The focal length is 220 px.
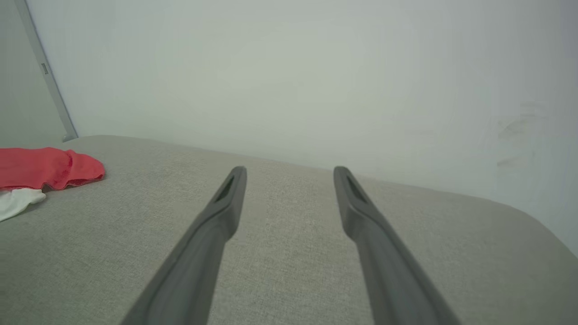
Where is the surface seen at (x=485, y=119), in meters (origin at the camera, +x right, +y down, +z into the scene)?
(0.459, -0.096, 0.495)

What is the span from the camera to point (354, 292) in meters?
0.237

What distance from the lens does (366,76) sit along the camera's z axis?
52.4cm

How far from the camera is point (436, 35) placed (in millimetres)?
455

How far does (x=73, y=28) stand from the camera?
26.38 inches

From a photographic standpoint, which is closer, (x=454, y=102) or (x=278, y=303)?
(x=278, y=303)

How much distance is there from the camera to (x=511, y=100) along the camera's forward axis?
1.526 ft

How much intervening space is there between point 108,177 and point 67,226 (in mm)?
128

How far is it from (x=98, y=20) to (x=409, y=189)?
97.6 cm

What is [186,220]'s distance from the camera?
12.35 inches

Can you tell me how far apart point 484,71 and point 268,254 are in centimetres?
57.7

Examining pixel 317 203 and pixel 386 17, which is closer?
pixel 317 203

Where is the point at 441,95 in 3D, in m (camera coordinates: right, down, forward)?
(0.356, -0.151, 0.500)

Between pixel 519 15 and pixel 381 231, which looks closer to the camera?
pixel 381 231

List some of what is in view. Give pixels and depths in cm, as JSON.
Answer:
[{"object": "garment", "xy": [45, 169], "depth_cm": 37.0}]

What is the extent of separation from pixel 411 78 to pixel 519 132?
0.285 metres

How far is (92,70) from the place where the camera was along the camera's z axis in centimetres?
72.4

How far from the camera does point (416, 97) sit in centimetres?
51.5
